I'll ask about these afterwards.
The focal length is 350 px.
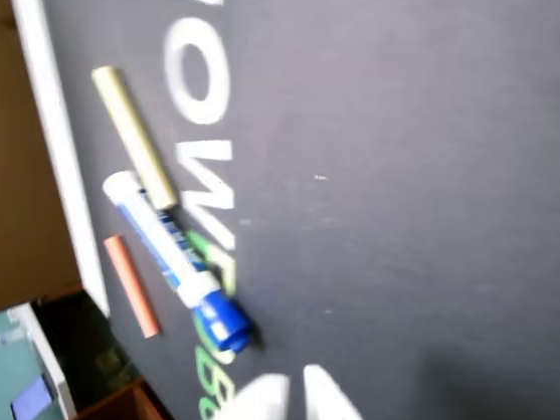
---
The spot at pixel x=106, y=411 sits 155.7 centimetres from the camera.
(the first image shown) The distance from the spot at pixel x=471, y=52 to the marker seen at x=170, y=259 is 14.9 centimetres.
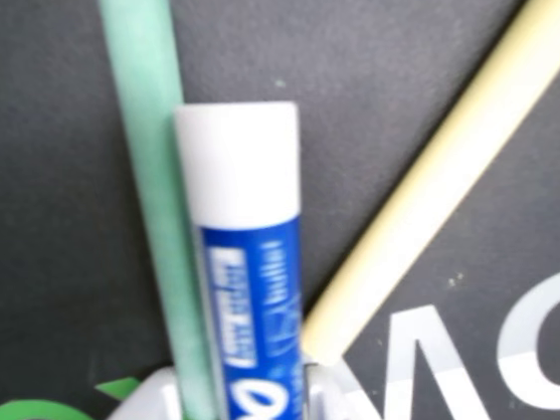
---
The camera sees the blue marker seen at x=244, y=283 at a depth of 5.2 centimetres.
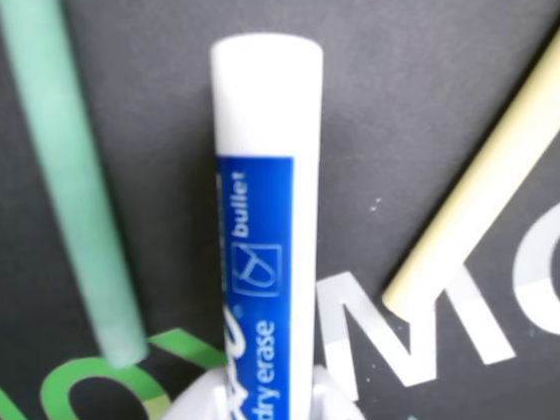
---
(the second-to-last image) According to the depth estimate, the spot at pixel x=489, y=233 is 6.8 centimetres from the camera.
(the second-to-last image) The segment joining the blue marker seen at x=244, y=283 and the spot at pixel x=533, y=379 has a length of 7.6 centimetres.
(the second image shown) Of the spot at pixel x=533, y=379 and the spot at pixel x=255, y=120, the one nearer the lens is the spot at pixel x=255, y=120.
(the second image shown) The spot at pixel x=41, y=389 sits 8.3 centimetres from the camera.
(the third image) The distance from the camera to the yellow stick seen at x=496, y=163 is 6.9 centimetres.
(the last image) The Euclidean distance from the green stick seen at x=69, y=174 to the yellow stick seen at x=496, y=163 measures 8.5 centimetres.
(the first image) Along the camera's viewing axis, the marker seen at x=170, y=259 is 17.3 centimetres out.
